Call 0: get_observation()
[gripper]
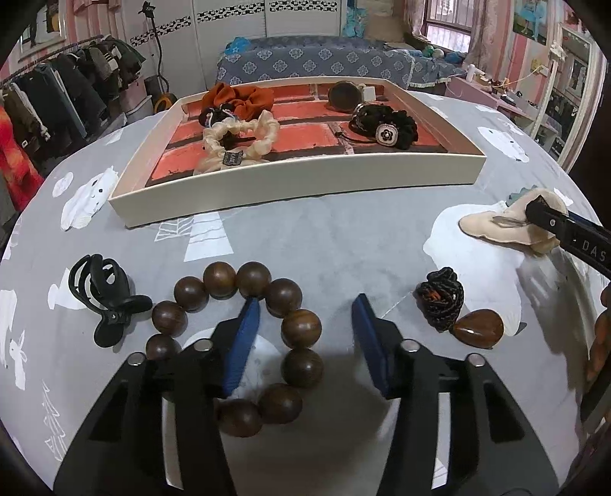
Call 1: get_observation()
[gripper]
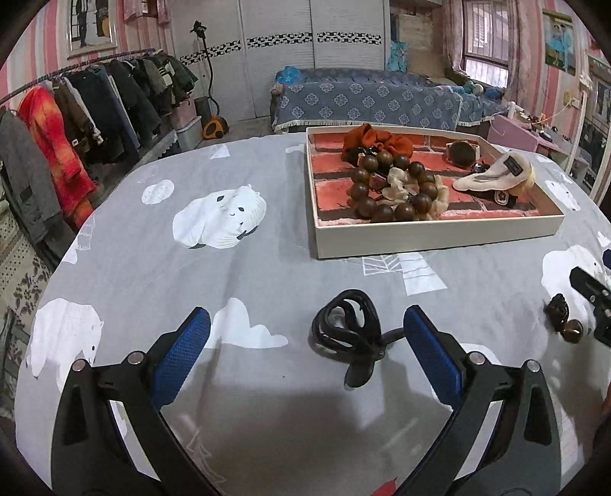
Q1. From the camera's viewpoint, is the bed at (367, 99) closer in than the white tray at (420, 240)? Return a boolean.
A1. false

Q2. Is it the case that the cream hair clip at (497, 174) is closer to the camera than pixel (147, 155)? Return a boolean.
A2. true

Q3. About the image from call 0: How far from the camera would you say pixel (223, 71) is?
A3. around 41.0 inches

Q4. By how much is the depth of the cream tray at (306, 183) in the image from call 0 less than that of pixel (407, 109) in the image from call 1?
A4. 44.4 inches

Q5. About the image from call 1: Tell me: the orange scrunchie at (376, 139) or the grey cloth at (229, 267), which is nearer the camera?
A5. the grey cloth

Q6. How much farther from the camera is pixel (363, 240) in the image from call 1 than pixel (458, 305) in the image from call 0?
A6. 2.9 inches

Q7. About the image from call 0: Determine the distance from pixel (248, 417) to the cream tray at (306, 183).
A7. around 5.8 inches

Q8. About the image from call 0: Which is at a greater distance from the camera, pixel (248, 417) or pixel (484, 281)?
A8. pixel (484, 281)

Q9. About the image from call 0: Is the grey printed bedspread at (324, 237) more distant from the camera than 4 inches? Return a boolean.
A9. true

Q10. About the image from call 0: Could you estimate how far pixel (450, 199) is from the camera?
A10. around 6.9 inches

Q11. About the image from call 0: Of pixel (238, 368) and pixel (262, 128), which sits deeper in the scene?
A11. pixel (262, 128)

